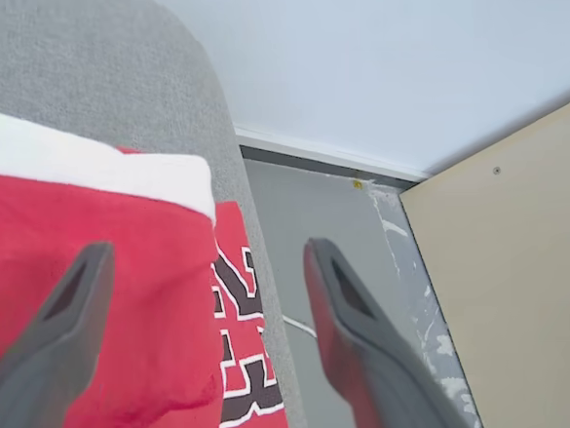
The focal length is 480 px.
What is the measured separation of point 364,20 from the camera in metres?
0.61

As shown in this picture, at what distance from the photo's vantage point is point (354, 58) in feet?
2.15

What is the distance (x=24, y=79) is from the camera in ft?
0.77

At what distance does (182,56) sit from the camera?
0.35m

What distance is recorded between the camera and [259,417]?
0.23 m

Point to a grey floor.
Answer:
[344,216]

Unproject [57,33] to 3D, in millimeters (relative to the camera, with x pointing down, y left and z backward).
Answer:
(-106, 133, -268)

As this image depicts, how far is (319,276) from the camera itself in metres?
0.10

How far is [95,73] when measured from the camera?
0.28 meters

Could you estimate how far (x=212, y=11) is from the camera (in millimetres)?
531
